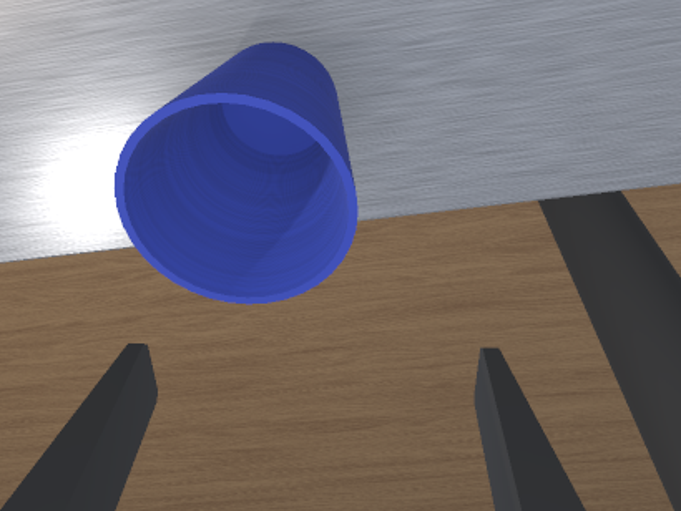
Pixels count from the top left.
**The cup seen at (243, 180), relative to the gripper: left side or right side? Answer in JSON.**
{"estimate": "left"}

**The point at (575, 153), relative to the gripper: left side or right side? Answer in JSON.**
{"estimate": "right"}

**How much farther forward along the approach axis is the cup seen at (243, 180) than the fingertips (cm)? Answer in JSON.**
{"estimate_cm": 14.5}

